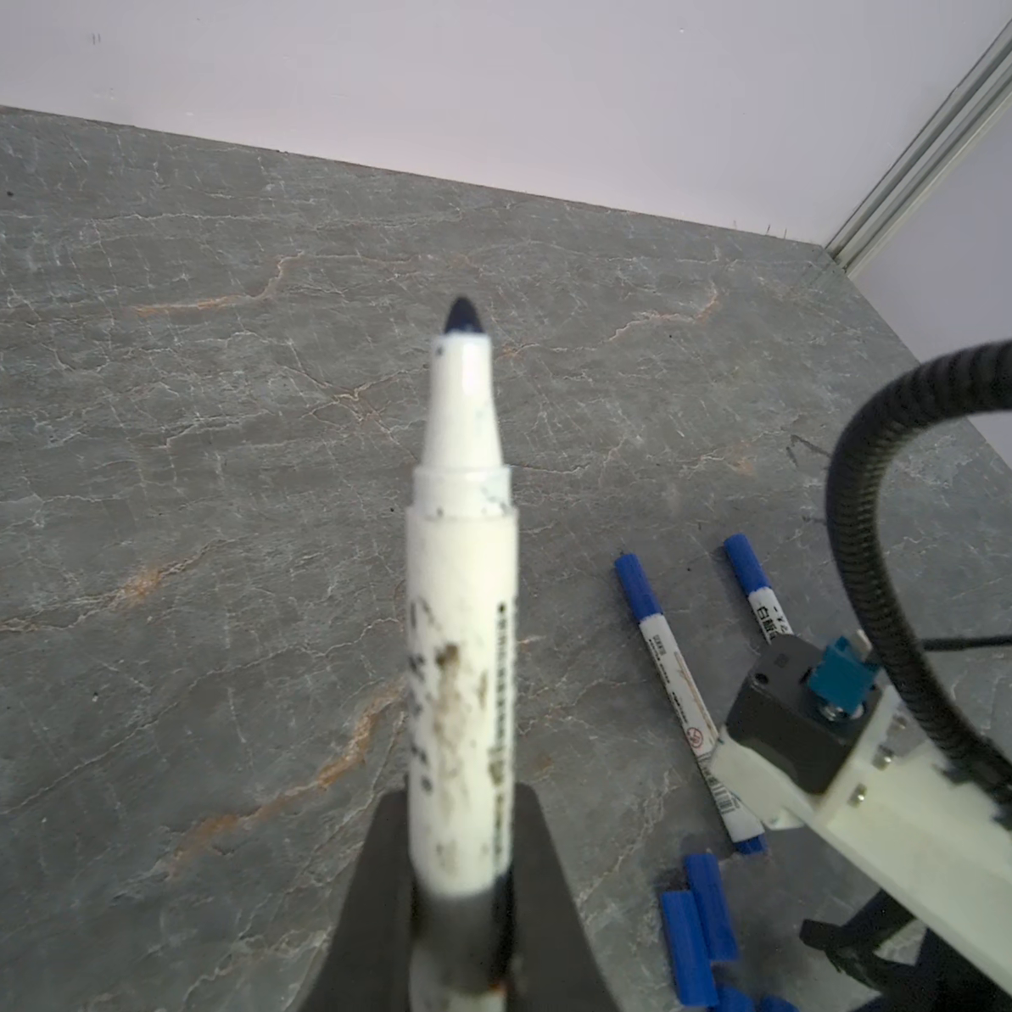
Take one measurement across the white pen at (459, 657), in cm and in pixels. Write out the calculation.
True span ≈ 1.2 cm
Edge pixels: (408, 657), (516, 657)
Apparent span = 516 - 408 = 108 px
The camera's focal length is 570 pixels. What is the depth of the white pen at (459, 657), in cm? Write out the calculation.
Distance from the camera = focal length × true span / apparent span = 570 × 1.2 / 108 = 6.3 cm
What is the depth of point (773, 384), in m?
0.47
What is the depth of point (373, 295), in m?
0.40
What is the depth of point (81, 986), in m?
0.18
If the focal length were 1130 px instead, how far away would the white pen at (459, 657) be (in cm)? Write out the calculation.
Distance from the camera = focal length × true span / apparent span = 1130 × 1.2 / 108 = 12.6 cm
